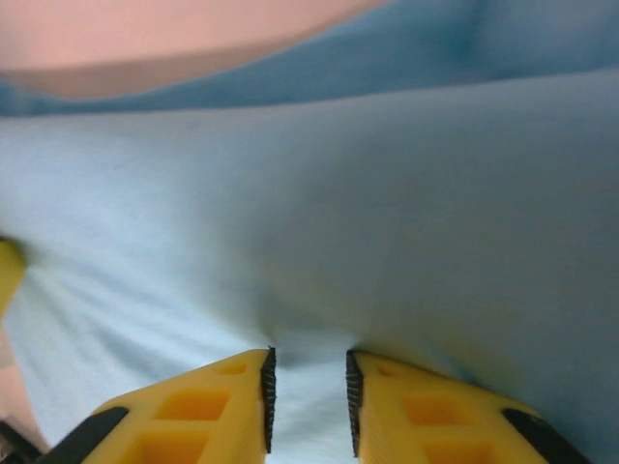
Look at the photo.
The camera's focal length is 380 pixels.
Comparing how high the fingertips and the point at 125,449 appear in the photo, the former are higher.
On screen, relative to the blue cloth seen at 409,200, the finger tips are lower.
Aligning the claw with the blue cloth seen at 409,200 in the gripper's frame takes 1 inch right and 2 inches up.
